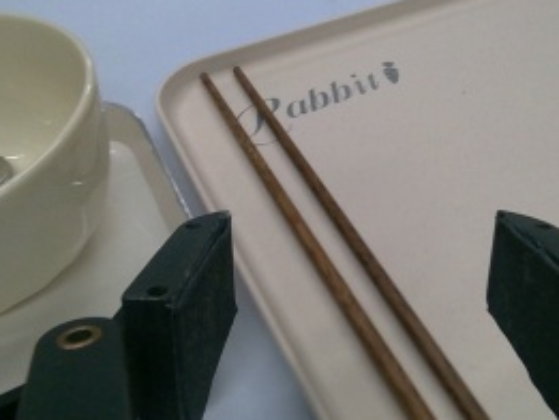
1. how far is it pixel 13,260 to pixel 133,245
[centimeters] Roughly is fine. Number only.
5
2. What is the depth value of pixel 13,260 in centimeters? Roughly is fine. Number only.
14
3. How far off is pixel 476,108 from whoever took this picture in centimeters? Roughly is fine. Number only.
23
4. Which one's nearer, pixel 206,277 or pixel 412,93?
pixel 206,277
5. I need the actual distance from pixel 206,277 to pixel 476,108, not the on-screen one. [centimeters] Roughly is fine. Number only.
20
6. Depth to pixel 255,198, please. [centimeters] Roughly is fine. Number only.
20
